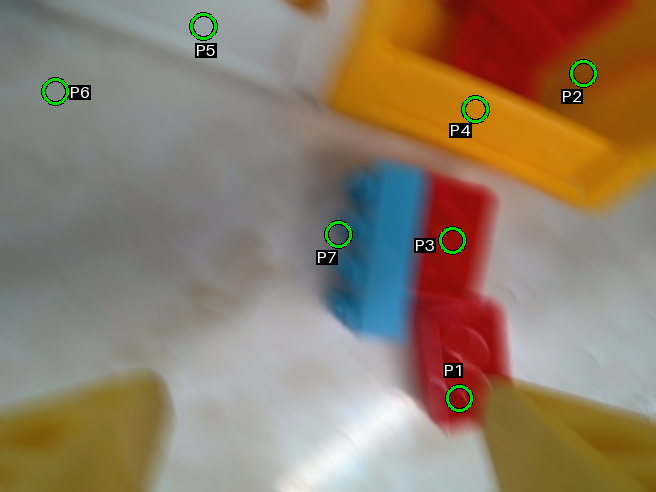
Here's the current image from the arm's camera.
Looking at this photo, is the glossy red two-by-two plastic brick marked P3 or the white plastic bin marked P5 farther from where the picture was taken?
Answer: glossy red two-by-two plastic brick
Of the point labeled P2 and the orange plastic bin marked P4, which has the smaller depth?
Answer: orange plastic bin marked P4
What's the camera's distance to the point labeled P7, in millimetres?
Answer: 178
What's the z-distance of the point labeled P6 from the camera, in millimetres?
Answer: 158
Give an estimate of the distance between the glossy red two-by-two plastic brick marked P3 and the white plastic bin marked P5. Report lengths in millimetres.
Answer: 118
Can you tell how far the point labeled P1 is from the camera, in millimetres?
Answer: 166
